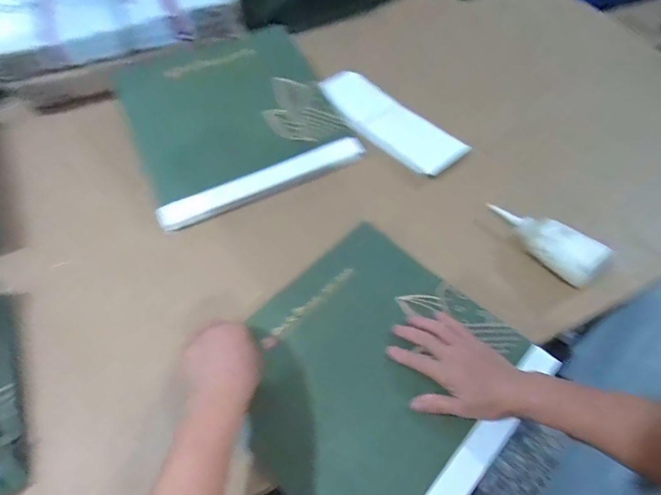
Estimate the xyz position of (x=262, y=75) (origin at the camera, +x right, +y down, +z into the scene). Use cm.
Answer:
(-11.5, -29.3, 72.2)

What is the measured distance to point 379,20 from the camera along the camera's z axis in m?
0.759

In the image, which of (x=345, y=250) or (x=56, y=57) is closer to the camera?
(x=345, y=250)

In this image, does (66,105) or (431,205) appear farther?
(66,105)

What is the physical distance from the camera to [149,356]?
0.560 meters

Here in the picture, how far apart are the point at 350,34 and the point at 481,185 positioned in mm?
406

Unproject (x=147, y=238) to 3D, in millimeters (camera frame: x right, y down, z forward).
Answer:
(-260, -12, 603)

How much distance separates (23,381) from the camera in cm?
52.6

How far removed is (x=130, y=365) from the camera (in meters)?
0.554

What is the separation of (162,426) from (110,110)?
558mm

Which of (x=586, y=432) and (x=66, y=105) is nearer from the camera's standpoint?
(x=586, y=432)

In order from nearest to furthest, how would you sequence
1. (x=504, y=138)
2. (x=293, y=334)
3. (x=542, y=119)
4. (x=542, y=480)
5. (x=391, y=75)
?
(x=293, y=334), (x=542, y=119), (x=504, y=138), (x=391, y=75), (x=542, y=480)

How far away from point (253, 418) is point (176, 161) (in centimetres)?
47.4

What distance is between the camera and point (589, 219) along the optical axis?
731 mm

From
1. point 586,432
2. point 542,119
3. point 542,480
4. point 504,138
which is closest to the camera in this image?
point 586,432

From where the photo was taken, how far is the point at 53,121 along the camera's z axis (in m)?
0.747

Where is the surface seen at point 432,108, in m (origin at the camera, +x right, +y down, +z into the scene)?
(0.197, -0.268, 0.802)

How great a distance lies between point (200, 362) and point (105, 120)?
552mm

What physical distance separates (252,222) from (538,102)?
445 mm

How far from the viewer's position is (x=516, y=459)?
1.016m

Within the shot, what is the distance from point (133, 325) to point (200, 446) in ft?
0.914

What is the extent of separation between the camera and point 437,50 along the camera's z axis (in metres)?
0.675

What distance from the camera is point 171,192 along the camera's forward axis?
29.88 inches
